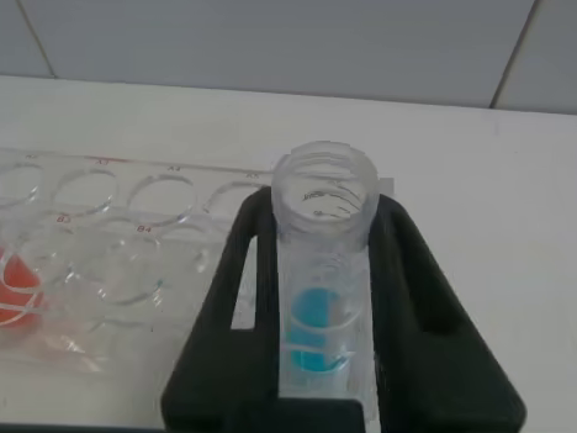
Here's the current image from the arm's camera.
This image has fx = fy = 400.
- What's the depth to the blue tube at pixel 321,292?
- The camera is 5.0 in from the blue tube at pixel 321,292.
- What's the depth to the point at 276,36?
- The camera is 12.6 in from the point at 276,36.
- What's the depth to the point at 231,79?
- The camera is 13.9 in from the point at 231,79.
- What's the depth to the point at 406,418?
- The camera is 2.8 in from the point at 406,418.
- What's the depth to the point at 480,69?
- The camera is 12.4 in from the point at 480,69.
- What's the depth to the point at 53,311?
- The camera is 8.1 in from the point at 53,311.
